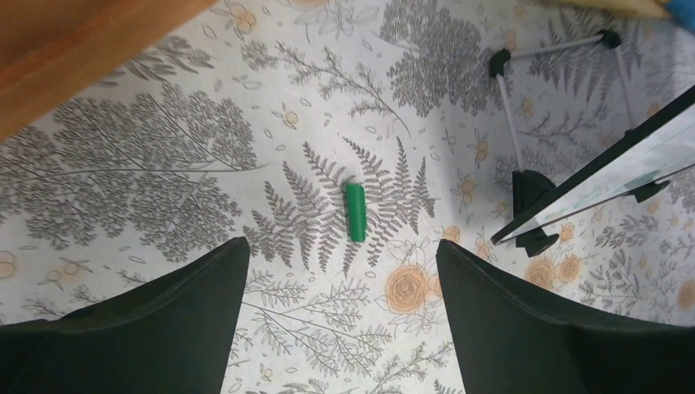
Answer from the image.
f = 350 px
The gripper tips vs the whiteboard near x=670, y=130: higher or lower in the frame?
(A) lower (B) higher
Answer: A
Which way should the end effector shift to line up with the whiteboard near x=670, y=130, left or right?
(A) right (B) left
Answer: A
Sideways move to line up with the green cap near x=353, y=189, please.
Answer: 5 mm to the right
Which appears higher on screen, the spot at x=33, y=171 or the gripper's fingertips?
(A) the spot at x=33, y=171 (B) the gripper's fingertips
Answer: A
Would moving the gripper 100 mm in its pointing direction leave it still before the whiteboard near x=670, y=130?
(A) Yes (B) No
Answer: B
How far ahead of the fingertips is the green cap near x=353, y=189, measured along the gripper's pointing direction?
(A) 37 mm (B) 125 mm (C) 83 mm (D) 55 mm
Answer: C
